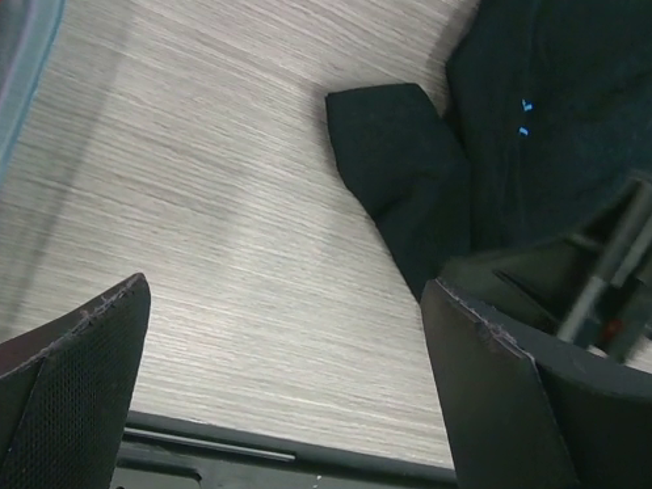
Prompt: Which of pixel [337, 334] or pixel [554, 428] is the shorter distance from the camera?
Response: pixel [554, 428]

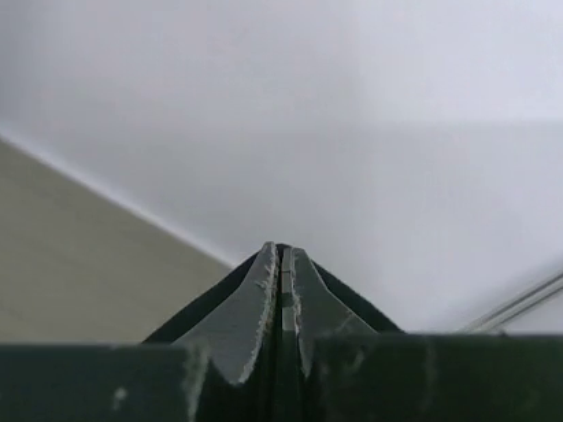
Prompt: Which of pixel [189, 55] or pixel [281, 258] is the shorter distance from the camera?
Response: pixel [281, 258]

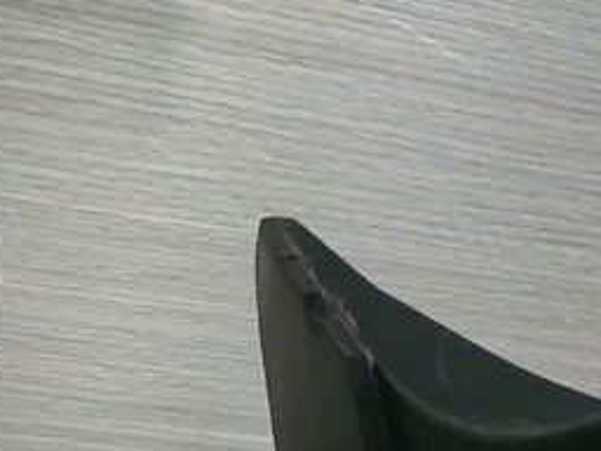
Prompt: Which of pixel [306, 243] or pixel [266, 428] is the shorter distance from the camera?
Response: pixel [306, 243]

